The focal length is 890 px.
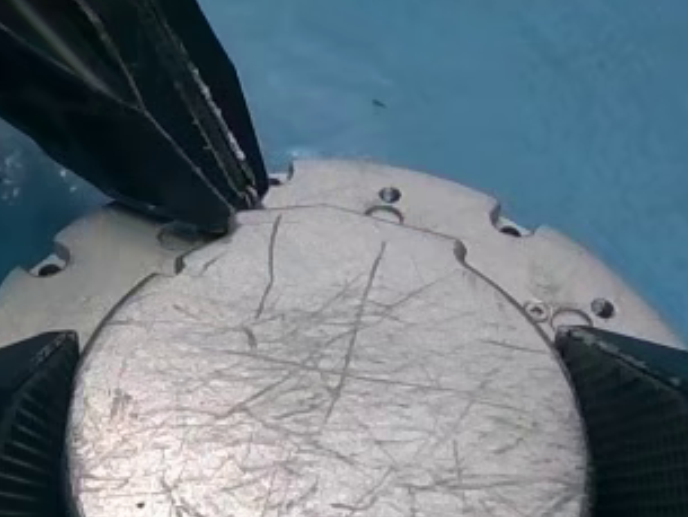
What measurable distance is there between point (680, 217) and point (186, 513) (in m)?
0.133

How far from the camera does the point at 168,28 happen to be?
117 millimetres

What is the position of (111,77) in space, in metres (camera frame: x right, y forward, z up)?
(-0.029, 0.107, 0.022)

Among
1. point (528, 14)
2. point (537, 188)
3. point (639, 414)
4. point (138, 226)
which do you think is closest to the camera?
point (639, 414)

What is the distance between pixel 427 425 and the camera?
0.095 metres

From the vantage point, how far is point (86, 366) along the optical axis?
0.096m

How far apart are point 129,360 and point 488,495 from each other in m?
0.040

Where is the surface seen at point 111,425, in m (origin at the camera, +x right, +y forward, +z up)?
(-0.024, 0.091, -0.018)

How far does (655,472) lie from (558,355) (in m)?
0.020

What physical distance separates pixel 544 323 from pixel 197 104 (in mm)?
51

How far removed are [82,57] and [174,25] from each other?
15 mm

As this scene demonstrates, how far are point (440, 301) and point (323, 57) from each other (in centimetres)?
11.4

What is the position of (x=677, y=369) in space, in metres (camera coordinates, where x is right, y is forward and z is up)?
(0.031, 0.088, -0.010)

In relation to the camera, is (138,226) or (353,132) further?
(353,132)

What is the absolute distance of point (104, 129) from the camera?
0.358 ft

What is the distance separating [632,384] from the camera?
0.294ft

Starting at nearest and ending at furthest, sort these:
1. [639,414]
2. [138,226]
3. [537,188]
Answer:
[639,414] < [138,226] < [537,188]

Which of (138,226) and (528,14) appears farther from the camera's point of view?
(528,14)

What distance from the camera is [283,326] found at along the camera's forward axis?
101 millimetres

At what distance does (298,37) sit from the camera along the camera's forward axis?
8.27 inches

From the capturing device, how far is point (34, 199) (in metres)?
0.170

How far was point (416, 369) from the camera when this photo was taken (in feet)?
0.325

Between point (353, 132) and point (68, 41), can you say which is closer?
point (68, 41)
